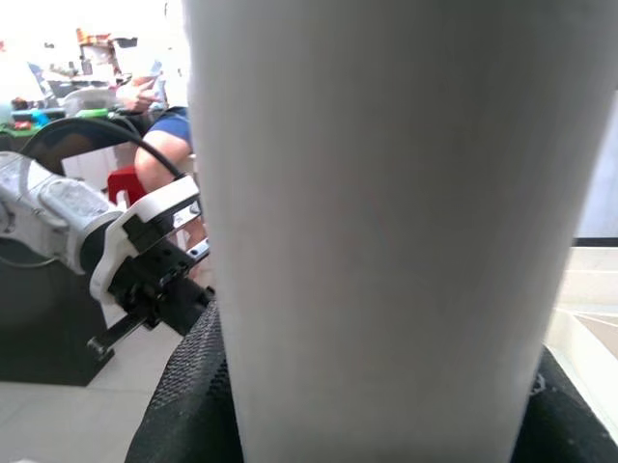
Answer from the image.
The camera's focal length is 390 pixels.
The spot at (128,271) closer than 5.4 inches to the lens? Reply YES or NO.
NO.

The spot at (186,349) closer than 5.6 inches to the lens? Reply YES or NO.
YES.

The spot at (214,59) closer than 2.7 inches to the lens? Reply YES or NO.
YES.

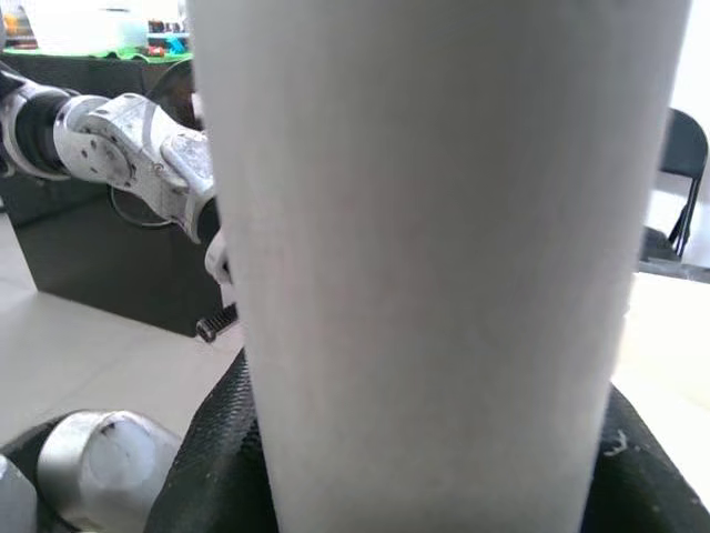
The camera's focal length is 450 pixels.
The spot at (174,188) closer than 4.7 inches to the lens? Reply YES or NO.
NO.

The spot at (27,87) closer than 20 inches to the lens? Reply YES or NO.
YES.

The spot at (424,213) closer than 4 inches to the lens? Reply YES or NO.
YES.

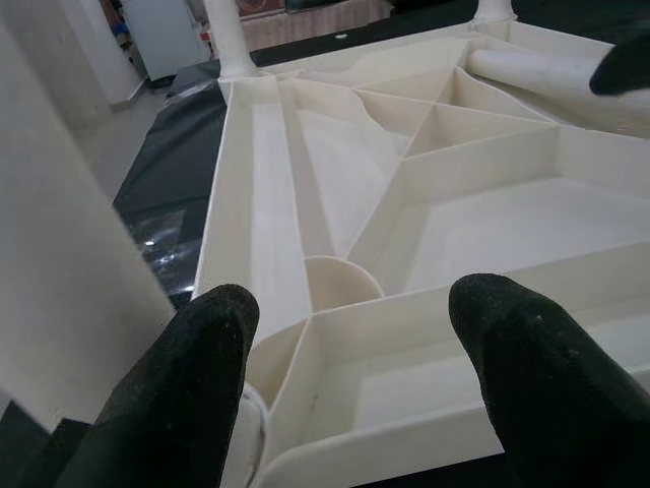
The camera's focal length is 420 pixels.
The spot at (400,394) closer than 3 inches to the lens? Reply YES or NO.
NO.

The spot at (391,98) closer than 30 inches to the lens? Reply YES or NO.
YES.

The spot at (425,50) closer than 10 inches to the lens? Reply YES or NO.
NO.

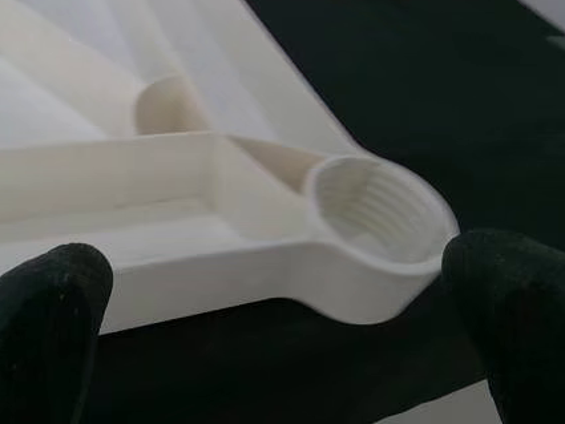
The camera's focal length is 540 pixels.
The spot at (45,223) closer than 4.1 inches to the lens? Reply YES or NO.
NO.

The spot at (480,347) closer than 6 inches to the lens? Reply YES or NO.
YES.

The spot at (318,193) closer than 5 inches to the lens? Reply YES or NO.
NO.

